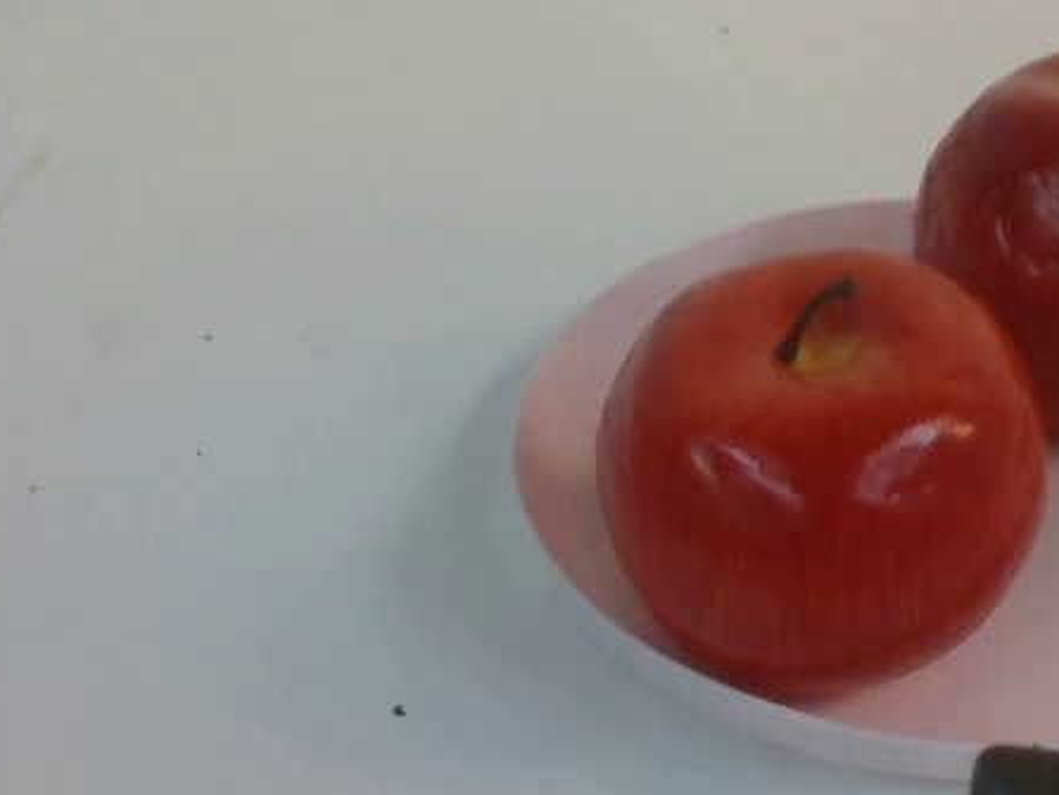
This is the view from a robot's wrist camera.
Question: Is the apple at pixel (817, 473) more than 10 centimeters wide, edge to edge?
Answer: No

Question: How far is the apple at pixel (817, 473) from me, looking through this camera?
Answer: 22.6 centimeters

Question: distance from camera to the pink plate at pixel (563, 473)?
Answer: 32.8 centimeters

